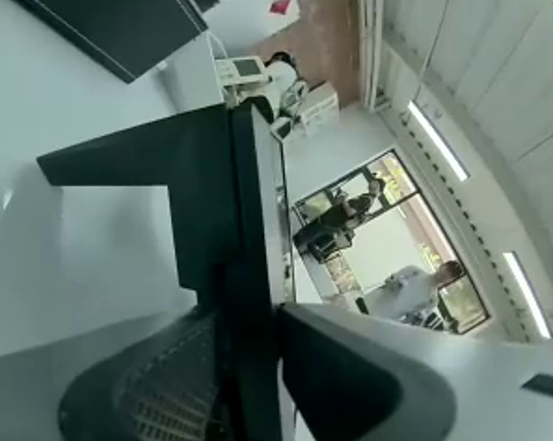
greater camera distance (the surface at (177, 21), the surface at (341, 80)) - The surface at (341, 80).
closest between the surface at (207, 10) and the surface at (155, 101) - The surface at (155, 101).
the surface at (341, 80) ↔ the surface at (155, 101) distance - 4.87m.
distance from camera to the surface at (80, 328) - 0.12m.
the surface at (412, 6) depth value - 2.53m.
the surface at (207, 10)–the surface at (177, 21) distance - 1.99m.
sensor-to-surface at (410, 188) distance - 4.69m.
